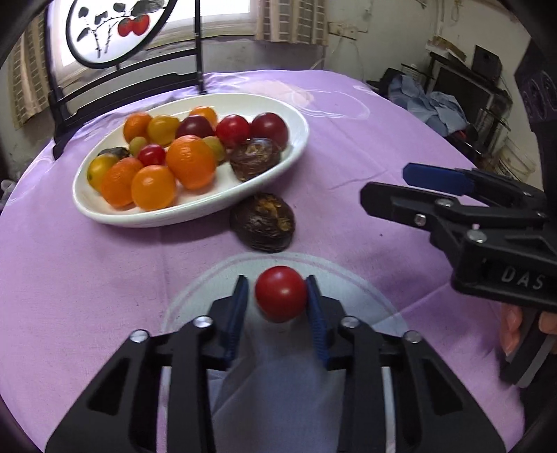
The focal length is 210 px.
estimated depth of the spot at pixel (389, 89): 79.4 cm.
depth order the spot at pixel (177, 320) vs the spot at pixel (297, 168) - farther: The spot at pixel (297, 168).
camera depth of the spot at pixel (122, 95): 28.9 cm.
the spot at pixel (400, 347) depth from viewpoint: 6.3 cm.
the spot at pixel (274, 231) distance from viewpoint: 13.1 cm.
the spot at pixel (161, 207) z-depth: 13.6 cm.
